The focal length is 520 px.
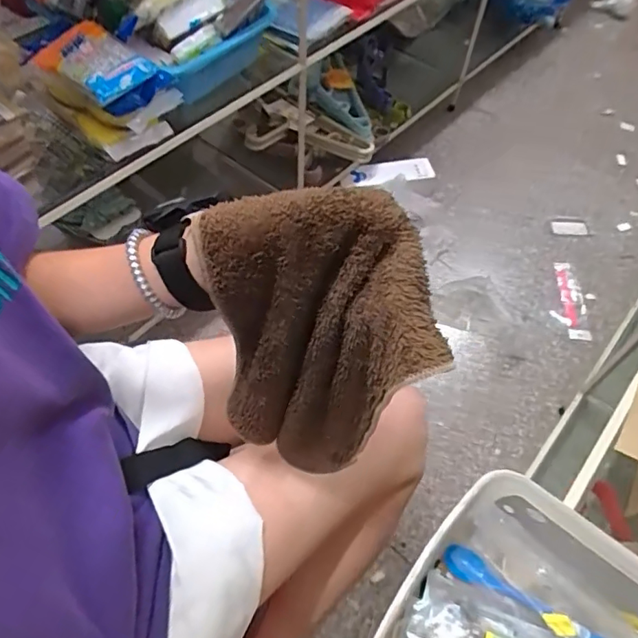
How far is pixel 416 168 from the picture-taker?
1313mm

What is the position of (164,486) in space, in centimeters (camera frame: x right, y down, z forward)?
(-13.7, 14.8, 46.1)

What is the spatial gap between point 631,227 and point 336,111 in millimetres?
786

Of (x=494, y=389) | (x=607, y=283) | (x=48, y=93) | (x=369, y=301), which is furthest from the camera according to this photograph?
(x=607, y=283)

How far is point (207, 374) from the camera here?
604 mm

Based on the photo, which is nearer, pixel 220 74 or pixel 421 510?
pixel 220 74

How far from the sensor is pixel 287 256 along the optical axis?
335 millimetres

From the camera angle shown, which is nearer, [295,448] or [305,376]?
[305,376]

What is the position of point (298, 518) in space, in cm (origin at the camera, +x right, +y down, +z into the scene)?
(-2.1, 19.6, 51.1)

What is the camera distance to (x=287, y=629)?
2.038ft

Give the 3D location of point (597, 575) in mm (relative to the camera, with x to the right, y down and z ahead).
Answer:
(229, 211, 429)

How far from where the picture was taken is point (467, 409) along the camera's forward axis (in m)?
1.041

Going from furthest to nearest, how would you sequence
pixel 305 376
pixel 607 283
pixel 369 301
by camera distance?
pixel 607 283 > pixel 305 376 > pixel 369 301

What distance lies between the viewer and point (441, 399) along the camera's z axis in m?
1.054

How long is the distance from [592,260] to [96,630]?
126.0 centimetres

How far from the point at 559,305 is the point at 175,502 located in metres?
1.002

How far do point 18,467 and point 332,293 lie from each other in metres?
0.218

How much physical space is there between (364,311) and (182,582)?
281mm

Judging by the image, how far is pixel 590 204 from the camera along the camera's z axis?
4.353ft

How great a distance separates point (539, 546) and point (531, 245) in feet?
3.148

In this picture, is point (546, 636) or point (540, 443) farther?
point (540, 443)

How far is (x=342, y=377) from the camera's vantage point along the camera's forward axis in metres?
0.385

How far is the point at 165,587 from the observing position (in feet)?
1.388
